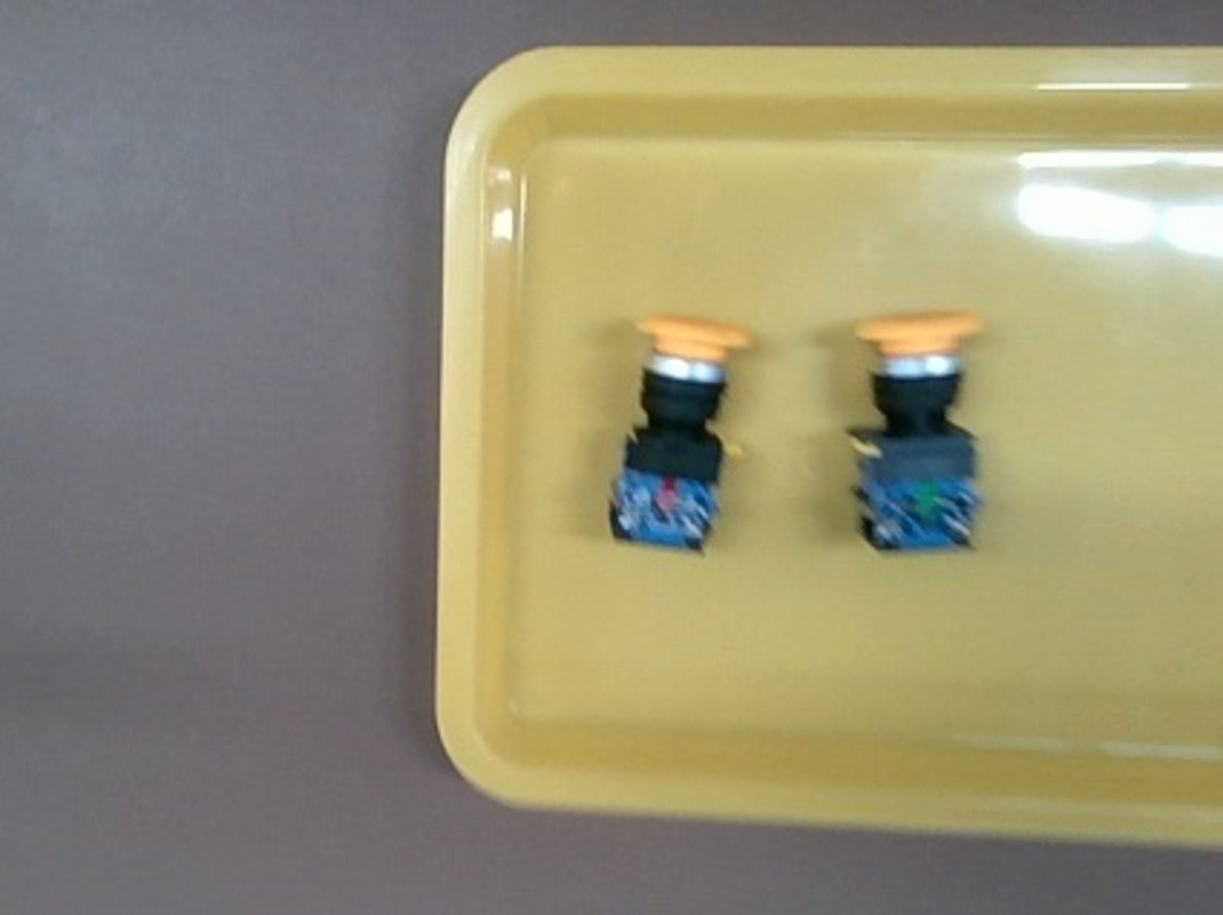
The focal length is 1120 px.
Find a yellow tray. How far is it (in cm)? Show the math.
Location: (1135, 671)
Opposite edges: (899, 50), (899, 827)
Size in pixels = 827 - 50 = 777 px
Real size ~ 26.7 cm
Depth = focal length * real size / size in pixels = 1120 * 26.7 / 777 = 38.5 cm
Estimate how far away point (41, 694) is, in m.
0.46
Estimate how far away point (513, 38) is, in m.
0.38
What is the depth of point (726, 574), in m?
0.42
